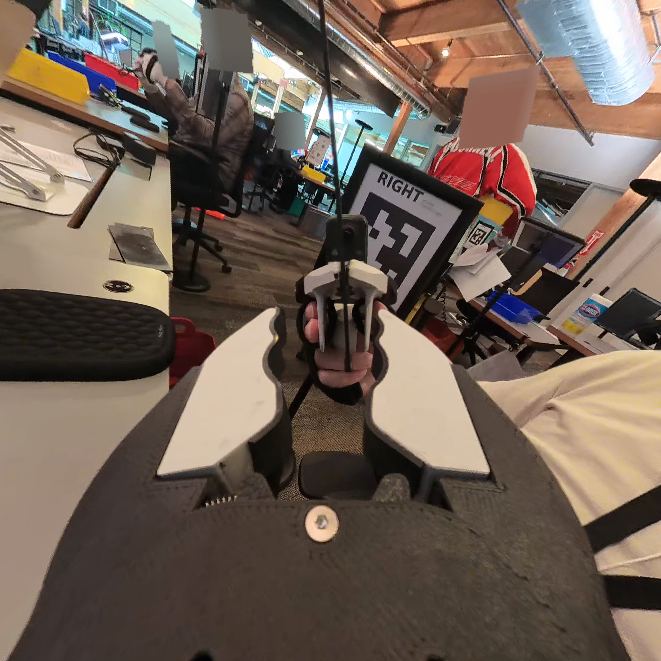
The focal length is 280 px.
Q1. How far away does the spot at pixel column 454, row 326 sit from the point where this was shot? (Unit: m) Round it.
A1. Around 2.91 meters.

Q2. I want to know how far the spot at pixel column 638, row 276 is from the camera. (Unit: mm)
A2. The camera is 3963 millimeters from the spot at pixel column 638, row 276.

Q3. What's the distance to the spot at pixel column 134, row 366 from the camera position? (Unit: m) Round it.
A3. About 0.28 meters from the camera.

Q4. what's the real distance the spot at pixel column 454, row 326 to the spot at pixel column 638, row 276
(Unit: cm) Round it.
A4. approx 336 centimeters

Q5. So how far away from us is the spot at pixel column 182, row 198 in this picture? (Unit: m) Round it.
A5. It's about 1.70 meters away.

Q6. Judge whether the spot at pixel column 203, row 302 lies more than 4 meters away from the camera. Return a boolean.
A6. false

